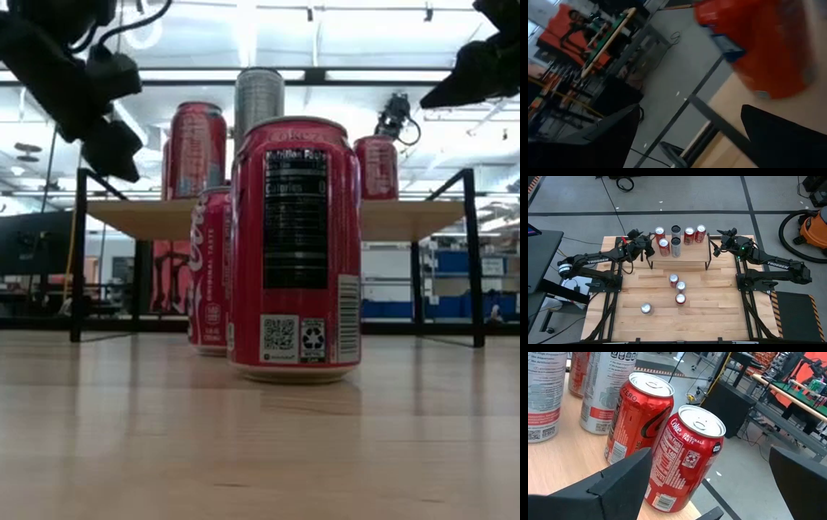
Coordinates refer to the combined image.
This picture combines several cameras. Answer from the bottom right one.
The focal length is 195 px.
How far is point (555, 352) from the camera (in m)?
0.188
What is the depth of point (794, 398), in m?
2.321
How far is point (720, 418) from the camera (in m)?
2.539
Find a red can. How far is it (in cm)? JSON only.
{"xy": [685, 462], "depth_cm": 18.8}
